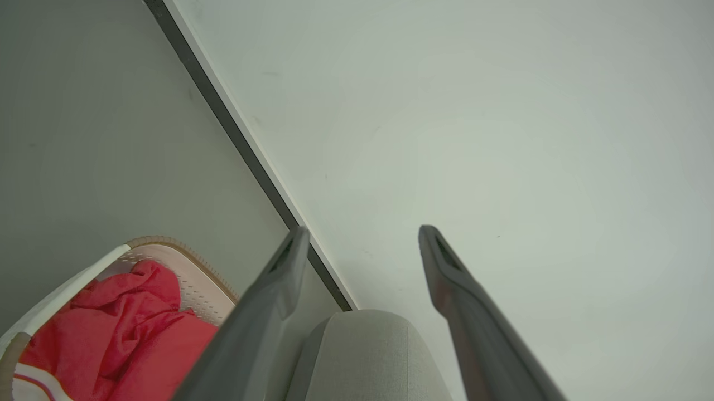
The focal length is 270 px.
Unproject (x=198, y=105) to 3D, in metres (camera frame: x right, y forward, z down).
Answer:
(-0.385, 0.650, -0.258)

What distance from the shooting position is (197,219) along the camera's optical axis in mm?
576

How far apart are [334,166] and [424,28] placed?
1.206 feet

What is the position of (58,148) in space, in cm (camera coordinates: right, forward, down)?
(-44.3, 37.9, -9.4)

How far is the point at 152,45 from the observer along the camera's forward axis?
565 millimetres

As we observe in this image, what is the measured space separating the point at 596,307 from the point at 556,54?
2.649ft

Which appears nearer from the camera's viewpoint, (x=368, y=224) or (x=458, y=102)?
(x=458, y=102)

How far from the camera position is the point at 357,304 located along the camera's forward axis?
1.03 meters

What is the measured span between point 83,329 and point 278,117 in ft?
1.82

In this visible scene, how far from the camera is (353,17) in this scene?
540 mm

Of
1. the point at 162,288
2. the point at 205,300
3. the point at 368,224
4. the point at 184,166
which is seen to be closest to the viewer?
the point at 162,288

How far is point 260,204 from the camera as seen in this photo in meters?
0.78

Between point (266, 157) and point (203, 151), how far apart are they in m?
0.15

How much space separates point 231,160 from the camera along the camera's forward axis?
71.1 cm

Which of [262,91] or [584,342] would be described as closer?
[262,91]

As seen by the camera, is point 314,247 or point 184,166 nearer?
point 184,166

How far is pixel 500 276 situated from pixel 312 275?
60.4cm

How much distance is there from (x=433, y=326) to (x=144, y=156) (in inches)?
40.34

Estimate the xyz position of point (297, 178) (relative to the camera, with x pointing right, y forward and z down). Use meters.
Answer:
(-0.171, 0.765, -0.094)

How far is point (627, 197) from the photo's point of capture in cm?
65.3

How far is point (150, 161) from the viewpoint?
0.51m

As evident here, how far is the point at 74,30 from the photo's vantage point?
0.43 metres

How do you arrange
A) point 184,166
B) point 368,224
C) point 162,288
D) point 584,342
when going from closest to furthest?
point 162,288, point 184,166, point 368,224, point 584,342
